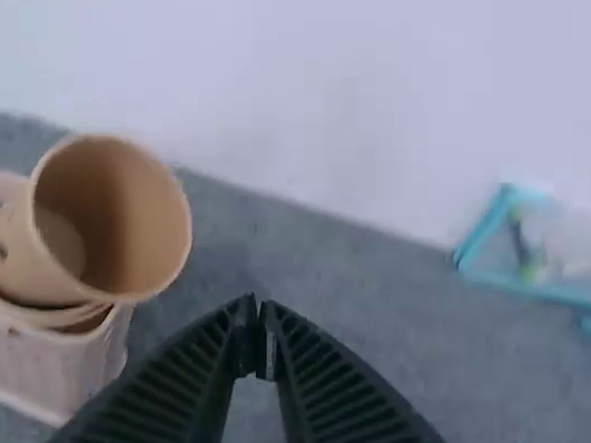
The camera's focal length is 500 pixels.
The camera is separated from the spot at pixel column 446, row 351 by 0.498 m.
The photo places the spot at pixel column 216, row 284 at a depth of 0.461 m.
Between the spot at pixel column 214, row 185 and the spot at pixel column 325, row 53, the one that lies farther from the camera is the spot at pixel column 214, row 185.
